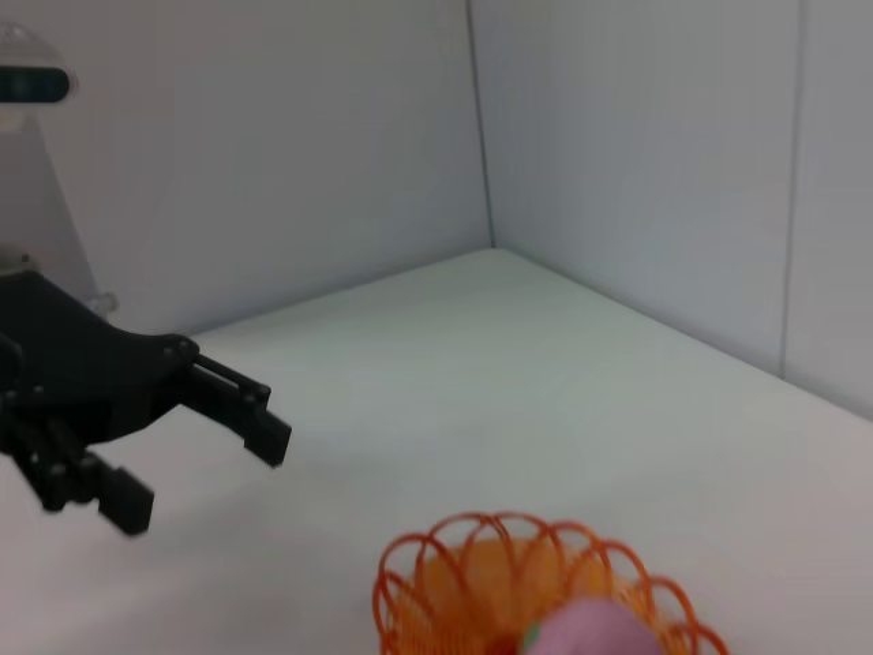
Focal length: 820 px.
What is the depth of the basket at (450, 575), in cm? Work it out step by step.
Real size ~ 14.3 cm
Opposite edges: (374, 584), (677, 584)
Size in pixels = 677 - 374 = 303 px
Depth = focal length * real size / size in pixels = 820 * 14.3 / 303 = 38.7 cm
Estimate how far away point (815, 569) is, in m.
0.397
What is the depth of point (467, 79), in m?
0.827
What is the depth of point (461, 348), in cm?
67.3
